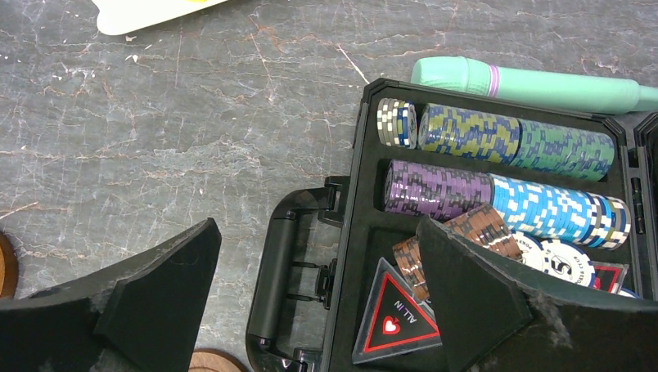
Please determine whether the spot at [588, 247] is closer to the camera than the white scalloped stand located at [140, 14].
Yes
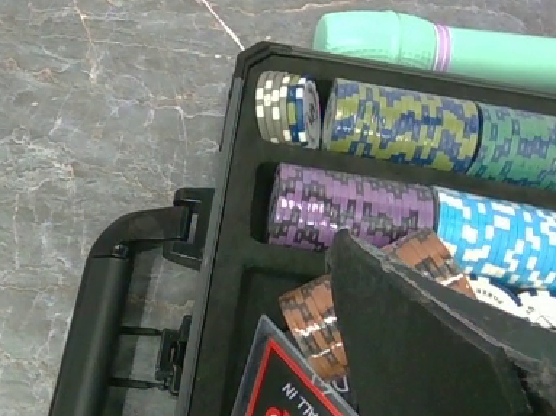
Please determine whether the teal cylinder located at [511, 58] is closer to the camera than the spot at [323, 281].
No
